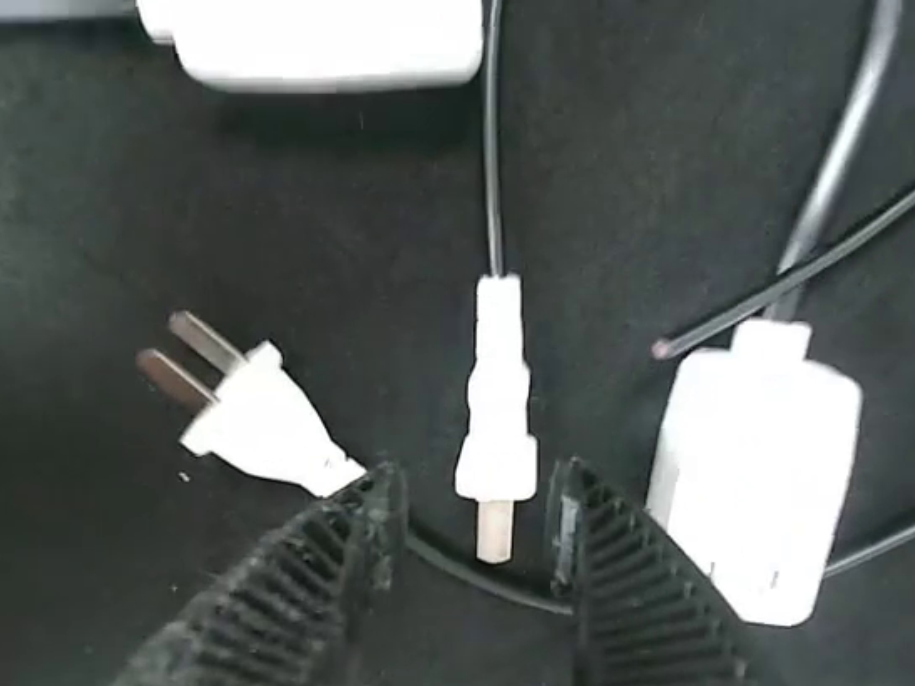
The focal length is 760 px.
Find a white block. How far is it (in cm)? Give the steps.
Pixel: (318, 42)
Edges: (174, 46), (482, 46)
Span in pixels = 482 - 174 = 308 px
Real span: about 4.9 cm
Distance = focal length * real span / span in pixels = 760 * 4.9 / 308 = 12.1 cm
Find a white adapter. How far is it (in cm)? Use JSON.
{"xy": [755, 479], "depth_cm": 13.7}
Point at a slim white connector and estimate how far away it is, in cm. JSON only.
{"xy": [497, 412], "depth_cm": 13.9}
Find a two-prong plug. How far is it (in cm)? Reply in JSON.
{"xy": [251, 419], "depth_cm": 13.9}
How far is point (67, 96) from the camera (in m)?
0.139
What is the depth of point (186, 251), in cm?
14.6
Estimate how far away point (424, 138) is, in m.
0.141
